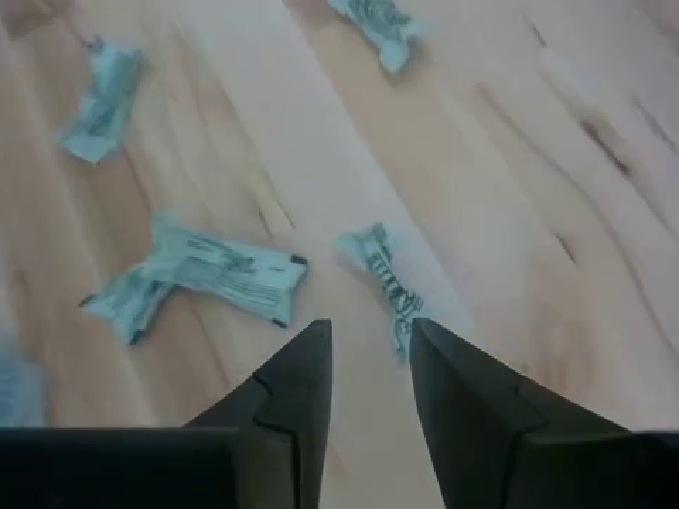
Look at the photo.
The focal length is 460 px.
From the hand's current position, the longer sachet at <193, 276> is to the left.
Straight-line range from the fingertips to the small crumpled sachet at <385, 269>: 55 millimeters.
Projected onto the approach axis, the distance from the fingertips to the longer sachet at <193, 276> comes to 67 millimeters.
